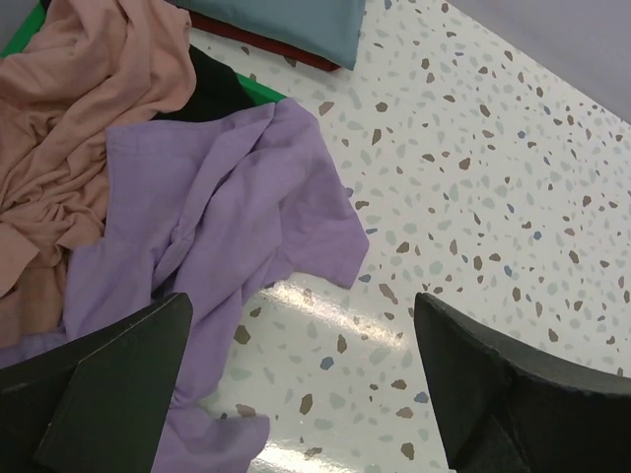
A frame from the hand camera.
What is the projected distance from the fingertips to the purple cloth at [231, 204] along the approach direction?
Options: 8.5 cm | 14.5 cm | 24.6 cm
14.5 cm
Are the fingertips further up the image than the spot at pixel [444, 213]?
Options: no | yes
no
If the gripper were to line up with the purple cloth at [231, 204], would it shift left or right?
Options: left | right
left
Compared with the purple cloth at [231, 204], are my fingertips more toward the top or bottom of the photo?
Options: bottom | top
bottom
